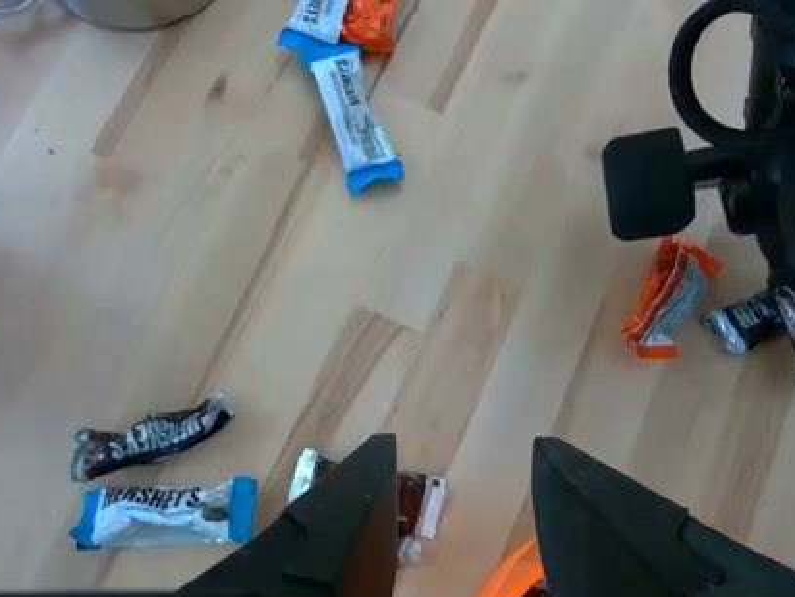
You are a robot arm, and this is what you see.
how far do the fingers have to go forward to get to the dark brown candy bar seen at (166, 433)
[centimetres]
Roughly 18.9 cm.
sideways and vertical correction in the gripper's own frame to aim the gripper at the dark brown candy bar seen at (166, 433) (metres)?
Left: 0.135 m and down: 0.092 m.
